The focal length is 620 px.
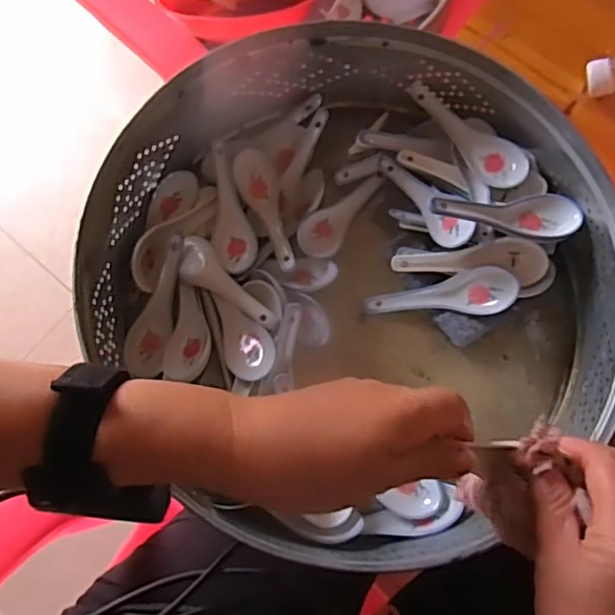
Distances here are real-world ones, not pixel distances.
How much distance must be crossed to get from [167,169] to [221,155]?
0.05m

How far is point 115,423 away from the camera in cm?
27.7

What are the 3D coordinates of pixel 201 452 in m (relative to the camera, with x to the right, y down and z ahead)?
(-0.047, 0.065, 0.278)

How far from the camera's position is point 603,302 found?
47.3 cm

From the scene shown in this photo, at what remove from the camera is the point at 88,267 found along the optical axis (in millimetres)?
453

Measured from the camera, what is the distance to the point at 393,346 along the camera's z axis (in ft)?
1.74

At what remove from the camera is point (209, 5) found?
753 mm

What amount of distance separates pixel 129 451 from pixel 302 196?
1.091ft

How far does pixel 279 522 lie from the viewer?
45.6 cm

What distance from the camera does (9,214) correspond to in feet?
3.98

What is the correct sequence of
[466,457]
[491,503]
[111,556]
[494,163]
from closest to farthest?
1. [466,457]
2. [491,503]
3. [494,163]
4. [111,556]

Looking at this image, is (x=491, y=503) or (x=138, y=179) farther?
(x=138, y=179)

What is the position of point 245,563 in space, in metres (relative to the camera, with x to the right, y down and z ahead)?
(-0.042, 0.175, 0.426)

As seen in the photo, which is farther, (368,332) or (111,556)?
(111,556)

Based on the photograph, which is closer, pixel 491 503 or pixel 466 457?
pixel 466 457

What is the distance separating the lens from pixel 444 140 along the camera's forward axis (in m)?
0.54

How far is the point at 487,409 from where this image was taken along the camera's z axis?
20.68 inches

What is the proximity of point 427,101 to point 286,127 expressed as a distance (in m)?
0.13

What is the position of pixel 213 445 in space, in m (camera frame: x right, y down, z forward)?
(-0.042, 0.062, 0.279)

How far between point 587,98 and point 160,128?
396 mm

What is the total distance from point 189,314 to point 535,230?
0.29m

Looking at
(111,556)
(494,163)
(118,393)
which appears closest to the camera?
(118,393)

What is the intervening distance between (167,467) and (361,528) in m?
0.23
